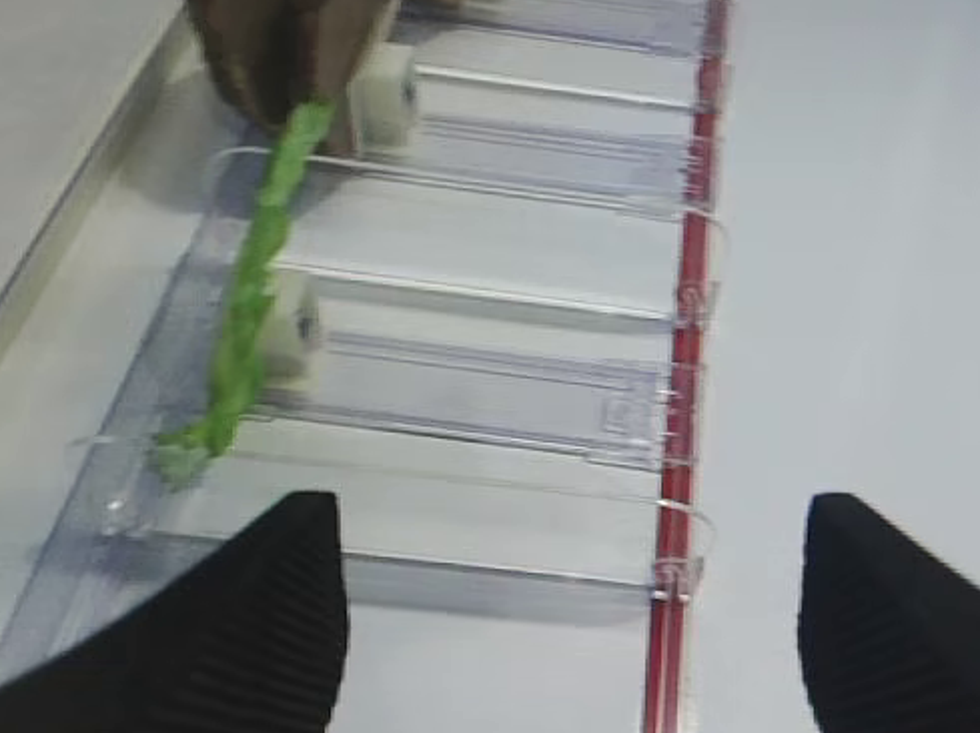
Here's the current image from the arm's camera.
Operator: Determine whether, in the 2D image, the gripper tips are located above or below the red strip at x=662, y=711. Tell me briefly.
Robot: The gripper tips appear above the red strip at x=662, y=711 in the 2D image.
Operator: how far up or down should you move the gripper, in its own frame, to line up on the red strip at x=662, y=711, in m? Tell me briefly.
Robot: Move the gripper 0.129m down.
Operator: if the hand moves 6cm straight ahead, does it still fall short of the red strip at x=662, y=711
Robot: Yes
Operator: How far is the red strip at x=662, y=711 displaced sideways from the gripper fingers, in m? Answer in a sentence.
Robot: In the left-right direction, the red strip at x=662, y=711 is displaced from the claw by 0.024m right.
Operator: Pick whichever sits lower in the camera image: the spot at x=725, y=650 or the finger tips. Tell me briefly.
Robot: The spot at x=725, y=650 is lower in the camera image.
